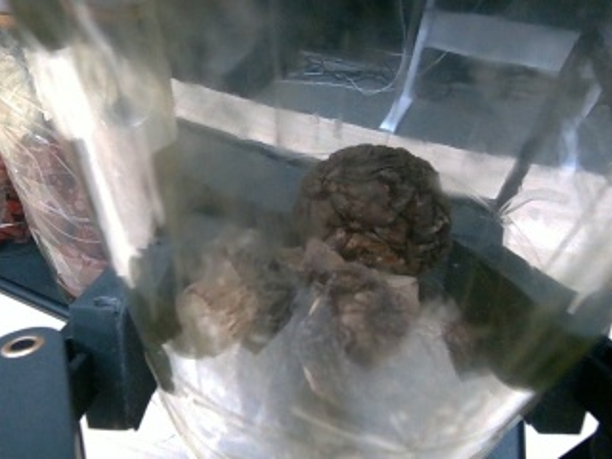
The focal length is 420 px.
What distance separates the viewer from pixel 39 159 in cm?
15.1

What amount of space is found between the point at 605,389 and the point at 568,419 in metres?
0.01

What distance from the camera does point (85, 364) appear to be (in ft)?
0.21

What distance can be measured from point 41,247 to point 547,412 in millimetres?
203

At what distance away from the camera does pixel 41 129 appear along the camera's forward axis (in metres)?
0.14

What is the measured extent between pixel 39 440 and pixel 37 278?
0.21m

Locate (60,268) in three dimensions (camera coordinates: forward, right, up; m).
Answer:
(0.191, -0.117, -0.019)

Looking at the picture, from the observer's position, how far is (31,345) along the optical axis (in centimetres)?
6.1

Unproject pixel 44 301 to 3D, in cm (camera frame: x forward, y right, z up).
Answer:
(21.4, -14.0, -3.9)

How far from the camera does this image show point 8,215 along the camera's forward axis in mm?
222

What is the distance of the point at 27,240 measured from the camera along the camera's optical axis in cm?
23.7

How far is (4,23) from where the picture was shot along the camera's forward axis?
0.13 metres

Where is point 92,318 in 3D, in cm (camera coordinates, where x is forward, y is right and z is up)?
(6.6, -3.5, -1.5)

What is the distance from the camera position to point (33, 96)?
0.13 m

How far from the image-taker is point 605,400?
6.8 centimetres
